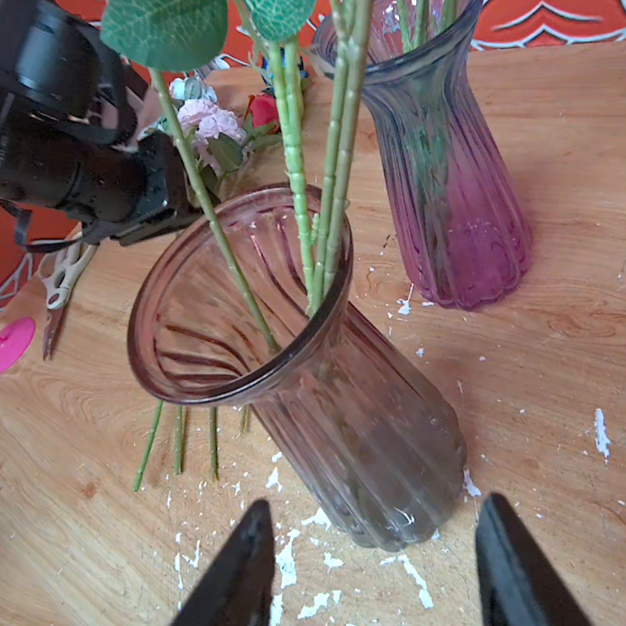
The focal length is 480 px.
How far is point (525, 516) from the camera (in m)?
0.299
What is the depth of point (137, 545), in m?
0.375
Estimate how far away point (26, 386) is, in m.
0.537
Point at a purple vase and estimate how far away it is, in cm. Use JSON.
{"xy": [454, 203], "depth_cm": 33.3}
